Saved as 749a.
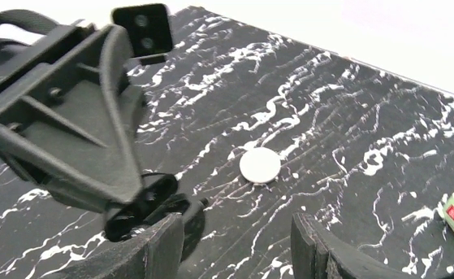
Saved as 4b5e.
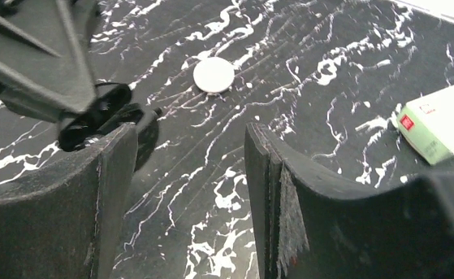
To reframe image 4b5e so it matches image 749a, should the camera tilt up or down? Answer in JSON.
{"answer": "up"}
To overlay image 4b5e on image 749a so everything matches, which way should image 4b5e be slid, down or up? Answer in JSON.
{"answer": "down"}
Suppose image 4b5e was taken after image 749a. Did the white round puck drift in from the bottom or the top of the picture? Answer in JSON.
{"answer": "the bottom"}
